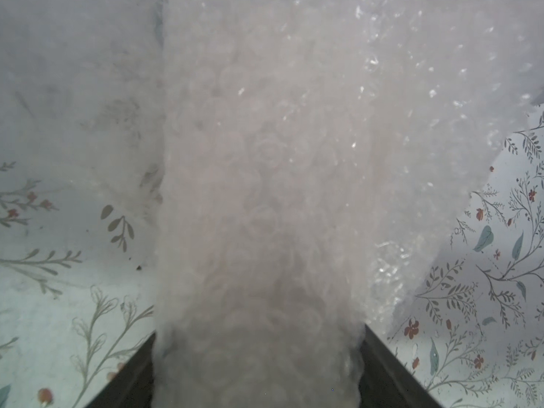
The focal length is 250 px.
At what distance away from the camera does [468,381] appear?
23.4 centimetres

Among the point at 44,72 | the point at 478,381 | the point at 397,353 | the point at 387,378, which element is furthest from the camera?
the point at 478,381

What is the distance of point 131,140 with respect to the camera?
0.428 feet

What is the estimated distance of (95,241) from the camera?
0.127 metres

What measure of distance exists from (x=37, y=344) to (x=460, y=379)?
31.8 centimetres

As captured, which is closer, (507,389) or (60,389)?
(60,389)

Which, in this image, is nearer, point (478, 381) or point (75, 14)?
point (75, 14)

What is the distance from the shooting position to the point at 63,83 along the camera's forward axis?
4.69 inches

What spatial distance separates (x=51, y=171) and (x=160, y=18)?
9.4 cm

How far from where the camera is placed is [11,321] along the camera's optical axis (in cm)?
11.7

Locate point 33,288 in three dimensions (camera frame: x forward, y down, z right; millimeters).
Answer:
(120, 38, -115)

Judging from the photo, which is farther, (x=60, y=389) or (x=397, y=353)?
(x=397, y=353)

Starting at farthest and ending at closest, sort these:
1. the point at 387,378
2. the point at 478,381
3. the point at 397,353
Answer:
the point at 478,381, the point at 397,353, the point at 387,378

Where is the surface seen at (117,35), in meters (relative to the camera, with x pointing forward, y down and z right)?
(0.126, -0.082, -0.080)

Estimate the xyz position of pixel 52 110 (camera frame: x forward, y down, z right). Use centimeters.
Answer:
(11.8, -4.3, -10.7)

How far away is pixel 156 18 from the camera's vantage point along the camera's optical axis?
5.20 inches

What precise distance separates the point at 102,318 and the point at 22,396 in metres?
0.045

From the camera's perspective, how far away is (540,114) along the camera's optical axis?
26.0 cm

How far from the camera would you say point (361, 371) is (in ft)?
0.250

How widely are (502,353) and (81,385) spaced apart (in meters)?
0.354

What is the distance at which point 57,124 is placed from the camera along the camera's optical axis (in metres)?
0.119

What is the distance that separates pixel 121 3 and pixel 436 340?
1.039 ft

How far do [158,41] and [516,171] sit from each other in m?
0.335
